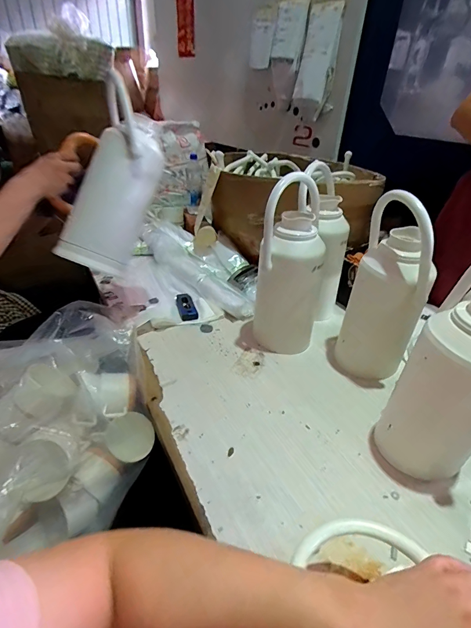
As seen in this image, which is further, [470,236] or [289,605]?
[470,236]

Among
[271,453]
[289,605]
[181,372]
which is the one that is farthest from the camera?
[181,372]

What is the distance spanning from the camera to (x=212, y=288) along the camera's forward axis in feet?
3.695

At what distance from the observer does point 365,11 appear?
1.613 metres

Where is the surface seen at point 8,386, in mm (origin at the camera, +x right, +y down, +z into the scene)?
(-501, 160, 750)

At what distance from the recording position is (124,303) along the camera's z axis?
1100mm

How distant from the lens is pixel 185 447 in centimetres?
66.9

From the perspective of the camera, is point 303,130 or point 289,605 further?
point 303,130

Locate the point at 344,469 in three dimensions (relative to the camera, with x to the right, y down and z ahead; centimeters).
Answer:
(21.0, 30.0, 65.3)

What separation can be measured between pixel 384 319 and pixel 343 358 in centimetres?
15.3

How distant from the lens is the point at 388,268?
0.709m

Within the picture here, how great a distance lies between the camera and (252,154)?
1.417 meters

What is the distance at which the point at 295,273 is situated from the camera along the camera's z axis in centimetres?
79.5

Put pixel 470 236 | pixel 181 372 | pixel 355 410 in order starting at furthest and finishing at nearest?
pixel 470 236 → pixel 181 372 → pixel 355 410

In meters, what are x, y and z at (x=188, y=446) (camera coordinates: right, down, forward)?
(-0.093, 0.263, 0.672)

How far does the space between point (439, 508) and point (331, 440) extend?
209 mm

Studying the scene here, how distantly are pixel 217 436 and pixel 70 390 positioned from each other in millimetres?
349

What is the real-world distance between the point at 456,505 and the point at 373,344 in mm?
340

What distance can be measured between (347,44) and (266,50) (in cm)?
49.9

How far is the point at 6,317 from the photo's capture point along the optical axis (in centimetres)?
110.5

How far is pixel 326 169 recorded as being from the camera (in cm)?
90.5

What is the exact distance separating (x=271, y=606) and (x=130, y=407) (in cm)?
56.8

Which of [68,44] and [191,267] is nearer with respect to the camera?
[191,267]
